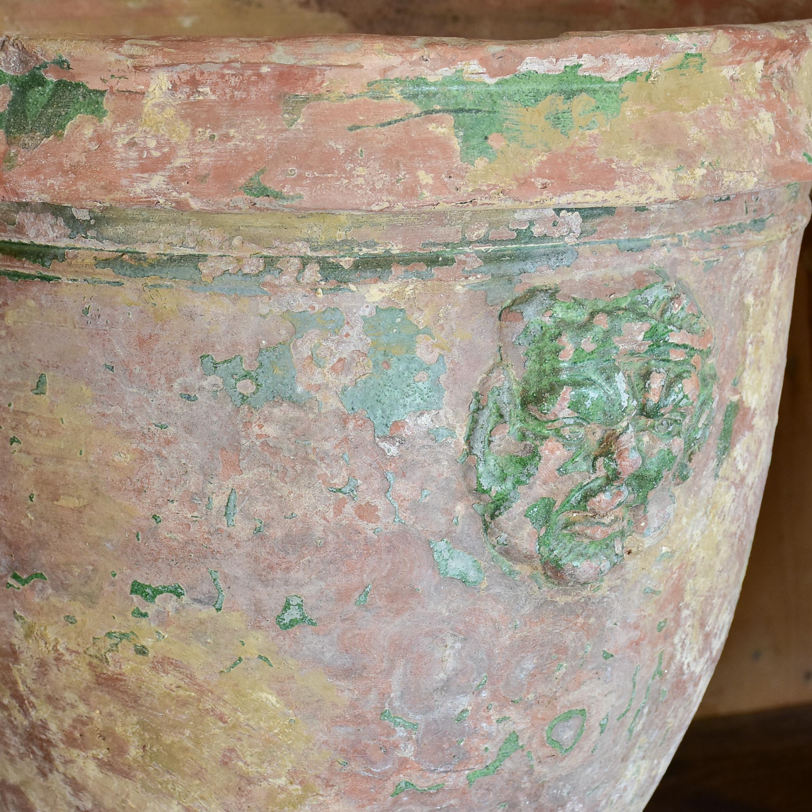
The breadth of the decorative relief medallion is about 10 cm.
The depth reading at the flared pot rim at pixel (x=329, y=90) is 122 cm.
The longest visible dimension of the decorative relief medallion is 15 cm.
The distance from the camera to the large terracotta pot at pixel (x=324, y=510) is 128 cm.
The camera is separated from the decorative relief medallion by 128 cm.
